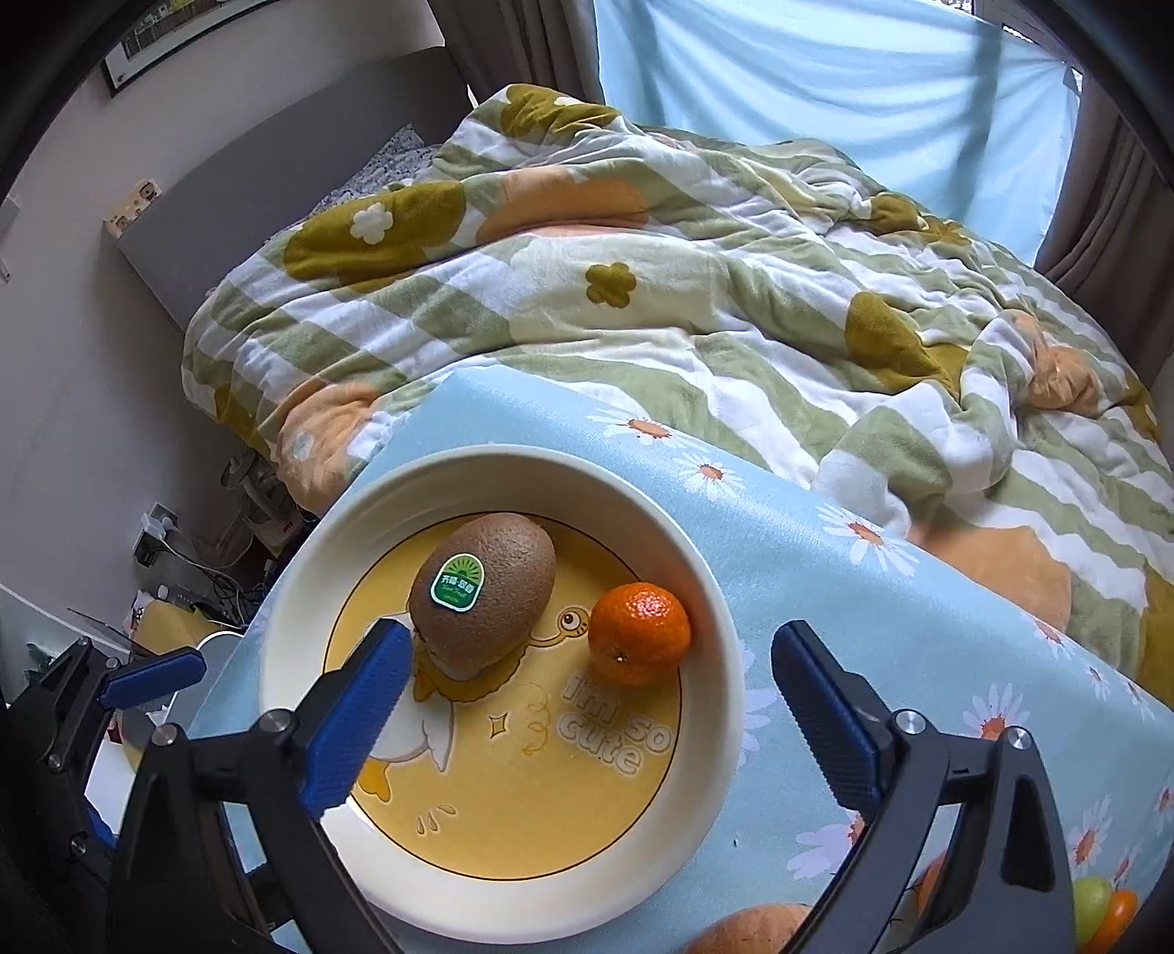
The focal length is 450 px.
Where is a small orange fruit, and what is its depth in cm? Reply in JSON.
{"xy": [637, 627], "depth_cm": 14.2}
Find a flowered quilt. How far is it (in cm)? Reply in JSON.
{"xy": [772, 306], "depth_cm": 47.1}
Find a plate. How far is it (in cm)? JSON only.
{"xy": [523, 803], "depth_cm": 14.3}
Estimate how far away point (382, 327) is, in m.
0.558
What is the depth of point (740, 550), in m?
0.186
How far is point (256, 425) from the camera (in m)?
0.609
